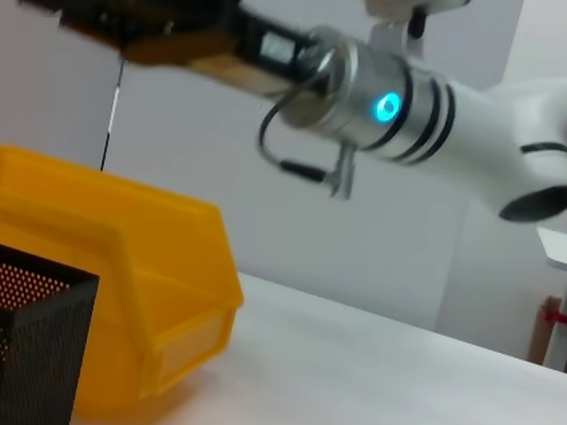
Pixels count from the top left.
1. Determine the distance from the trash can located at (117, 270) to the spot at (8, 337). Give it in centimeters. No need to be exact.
12 cm
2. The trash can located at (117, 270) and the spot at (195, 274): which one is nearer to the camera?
the trash can located at (117, 270)
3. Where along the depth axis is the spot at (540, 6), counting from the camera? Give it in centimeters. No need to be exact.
247 cm
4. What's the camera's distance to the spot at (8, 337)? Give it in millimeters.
324 mm
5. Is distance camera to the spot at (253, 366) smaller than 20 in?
no
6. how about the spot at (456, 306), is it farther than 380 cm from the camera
no
